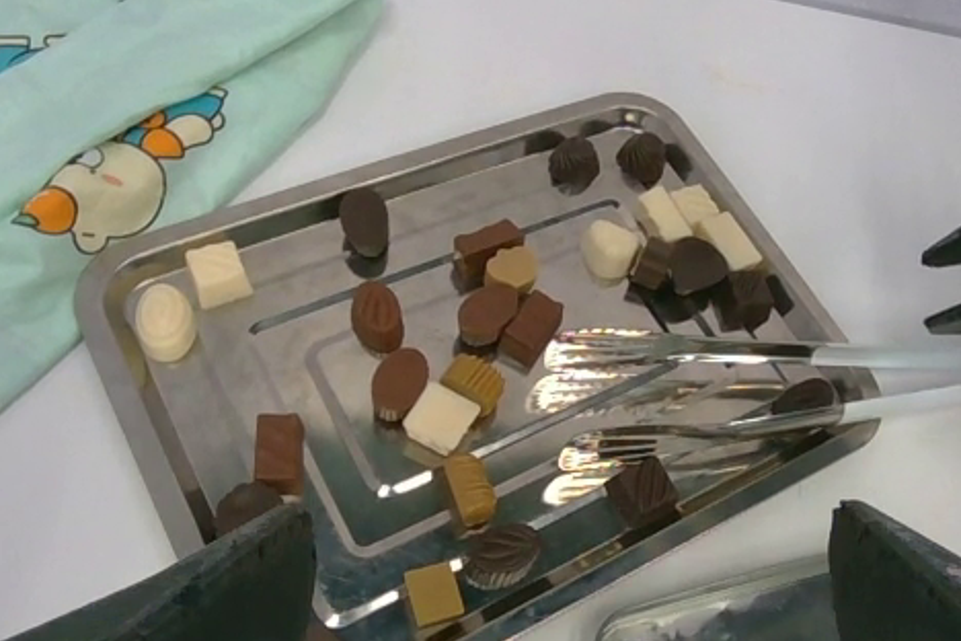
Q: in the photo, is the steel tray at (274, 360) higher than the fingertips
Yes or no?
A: Yes.
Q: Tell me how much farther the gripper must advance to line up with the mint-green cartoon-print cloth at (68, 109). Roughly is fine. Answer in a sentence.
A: Measured along the approach axis, the fingertips are short of the mint-green cartoon-print cloth at (68, 109) by 30 cm.
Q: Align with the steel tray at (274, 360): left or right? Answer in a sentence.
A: The steel tray at (274, 360) lies to the gripper's left.
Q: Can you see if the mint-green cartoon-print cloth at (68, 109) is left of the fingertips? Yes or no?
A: Yes
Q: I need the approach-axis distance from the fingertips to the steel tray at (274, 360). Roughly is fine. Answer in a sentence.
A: The approach-axis offset between the TCP and the steel tray at (274, 360) is 21 cm.
